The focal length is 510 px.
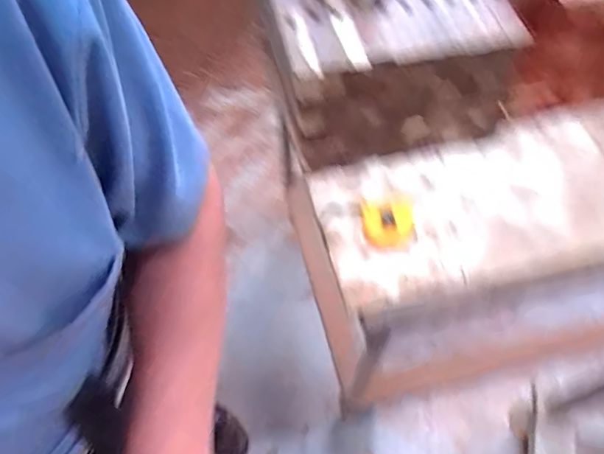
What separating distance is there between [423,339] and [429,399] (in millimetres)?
193

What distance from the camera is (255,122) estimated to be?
1.751 meters

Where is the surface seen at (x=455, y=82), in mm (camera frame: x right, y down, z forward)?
(202, -189, 664)

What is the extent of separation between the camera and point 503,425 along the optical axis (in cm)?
121.2

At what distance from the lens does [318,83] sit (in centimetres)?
59.4

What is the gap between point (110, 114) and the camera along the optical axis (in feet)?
0.844

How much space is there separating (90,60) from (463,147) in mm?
620

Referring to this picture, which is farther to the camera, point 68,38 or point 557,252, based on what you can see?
point 557,252

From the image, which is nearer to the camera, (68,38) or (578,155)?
(68,38)

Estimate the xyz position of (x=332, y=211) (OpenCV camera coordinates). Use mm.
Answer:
(42, -21, 698)

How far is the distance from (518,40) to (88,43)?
0.543 m

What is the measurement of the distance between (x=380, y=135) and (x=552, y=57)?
257 mm

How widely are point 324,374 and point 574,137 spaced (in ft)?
2.617

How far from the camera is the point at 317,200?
72.0 cm

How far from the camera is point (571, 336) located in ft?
3.881

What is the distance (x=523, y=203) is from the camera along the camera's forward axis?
710 mm

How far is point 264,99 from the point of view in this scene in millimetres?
1757

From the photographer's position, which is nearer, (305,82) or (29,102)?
(29,102)

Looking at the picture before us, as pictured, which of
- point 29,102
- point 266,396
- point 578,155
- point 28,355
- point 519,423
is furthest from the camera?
point 266,396

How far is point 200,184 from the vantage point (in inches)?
14.49

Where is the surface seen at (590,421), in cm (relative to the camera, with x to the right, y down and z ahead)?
(63.3, 42.8, 111.1)

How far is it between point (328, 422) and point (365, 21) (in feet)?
3.117

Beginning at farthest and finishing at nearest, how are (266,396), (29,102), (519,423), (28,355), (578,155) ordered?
(266,396) → (519,423) → (578,155) → (28,355) → (29,102)
